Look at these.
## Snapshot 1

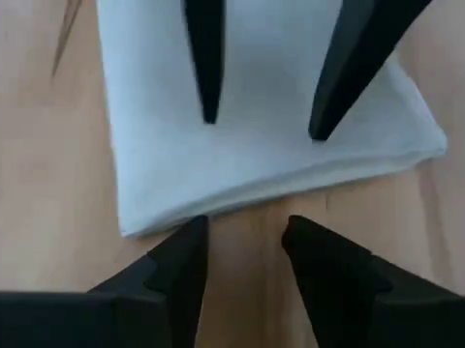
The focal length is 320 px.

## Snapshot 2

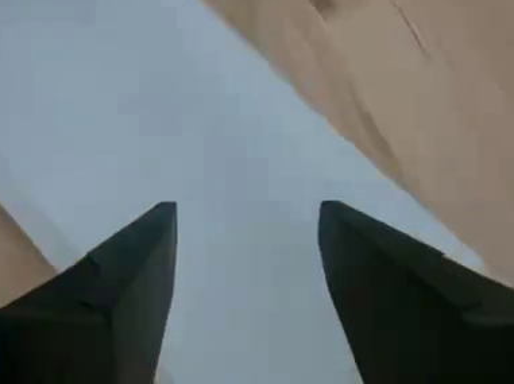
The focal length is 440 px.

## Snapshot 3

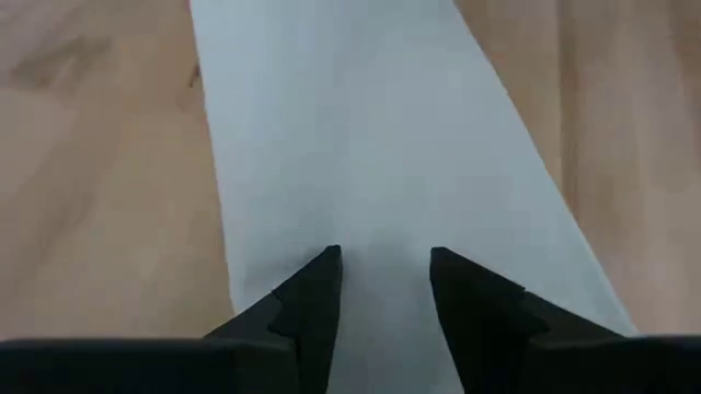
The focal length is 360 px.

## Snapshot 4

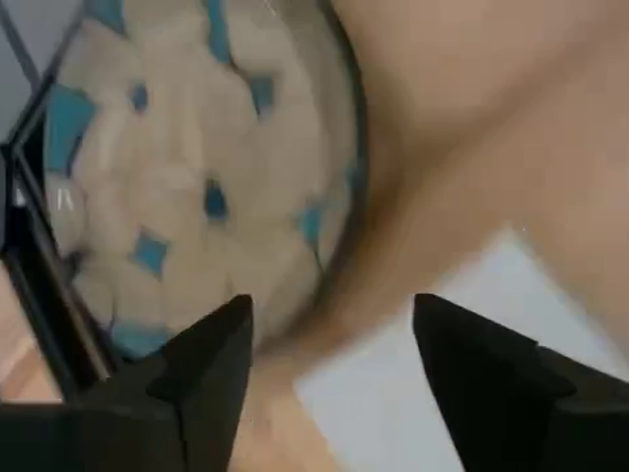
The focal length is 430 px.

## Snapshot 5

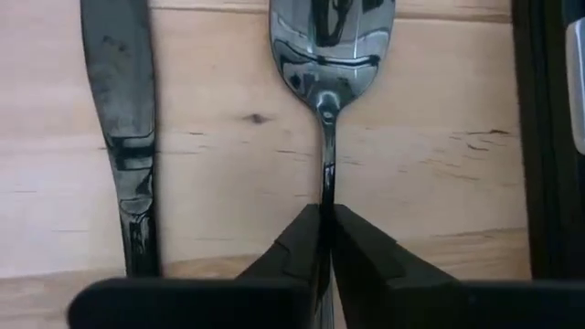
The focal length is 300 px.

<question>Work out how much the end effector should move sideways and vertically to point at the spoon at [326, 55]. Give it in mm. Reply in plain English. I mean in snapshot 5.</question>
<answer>Adjust 0 millimeters to the right and 56 millimeters up.</answer>
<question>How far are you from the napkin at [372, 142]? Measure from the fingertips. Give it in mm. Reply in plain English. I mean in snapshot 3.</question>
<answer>I estimate 44 millimeters.</answer>
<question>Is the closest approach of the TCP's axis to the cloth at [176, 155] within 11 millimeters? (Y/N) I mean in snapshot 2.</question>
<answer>N</answer>
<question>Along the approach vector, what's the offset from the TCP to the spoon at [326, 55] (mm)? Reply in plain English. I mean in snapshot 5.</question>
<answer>I'd say 10 millimeters.</answer>
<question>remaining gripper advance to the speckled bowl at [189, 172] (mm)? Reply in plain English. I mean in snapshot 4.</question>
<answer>The speckled bowl at [189, 172] is 143 millimeters ahead.</answer>
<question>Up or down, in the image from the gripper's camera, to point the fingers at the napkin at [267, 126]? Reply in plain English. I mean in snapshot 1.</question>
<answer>The gripper should go up.</answer>
